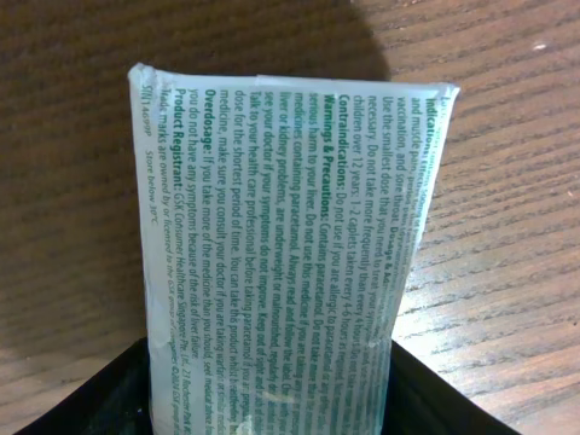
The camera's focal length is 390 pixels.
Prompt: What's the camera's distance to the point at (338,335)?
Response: I'd say 6.6 centimeters.

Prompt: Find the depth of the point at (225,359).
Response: It's 6.5 centimeters away.

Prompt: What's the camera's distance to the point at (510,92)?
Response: I'd estimate 9.4 centimeters.

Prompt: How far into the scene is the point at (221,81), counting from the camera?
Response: Somewhere near 5.8 centimeters.

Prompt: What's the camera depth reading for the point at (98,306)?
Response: 9.2 centimeters from the camera.

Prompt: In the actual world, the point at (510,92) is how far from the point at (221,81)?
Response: The distance is about 7.1 centimeters.

